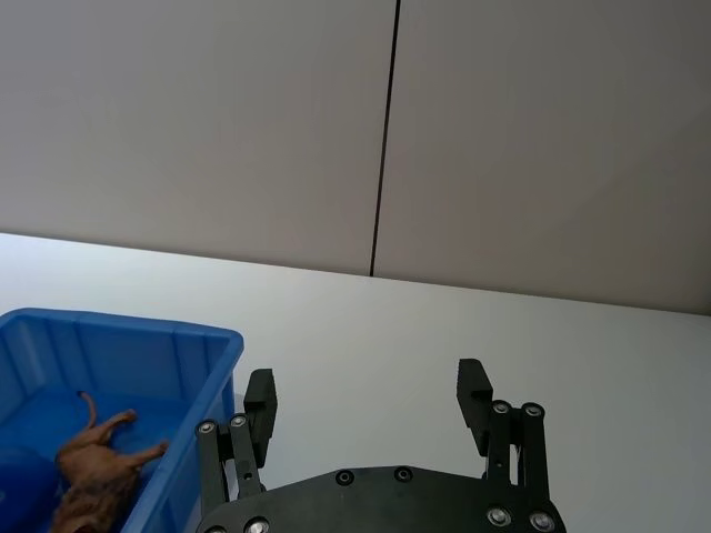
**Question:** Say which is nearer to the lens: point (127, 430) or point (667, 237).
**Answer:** point (127, 430)

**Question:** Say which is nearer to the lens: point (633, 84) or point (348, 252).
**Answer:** point (633, 84)

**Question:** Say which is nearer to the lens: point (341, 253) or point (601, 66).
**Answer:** point (601, 66)

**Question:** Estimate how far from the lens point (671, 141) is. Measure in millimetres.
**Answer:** 446 mm

